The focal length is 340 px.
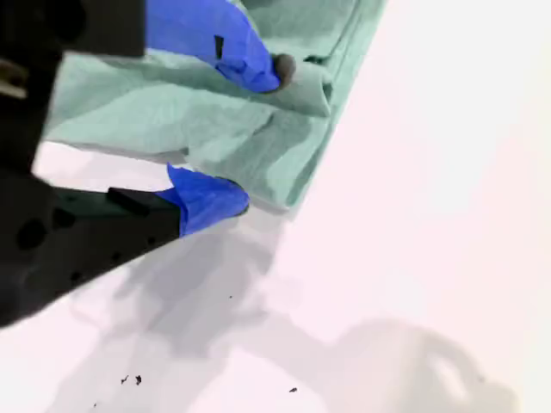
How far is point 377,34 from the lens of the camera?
16.6 cm

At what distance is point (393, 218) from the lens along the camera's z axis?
0.148 m

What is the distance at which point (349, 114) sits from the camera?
0.163m

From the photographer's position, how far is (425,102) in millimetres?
155
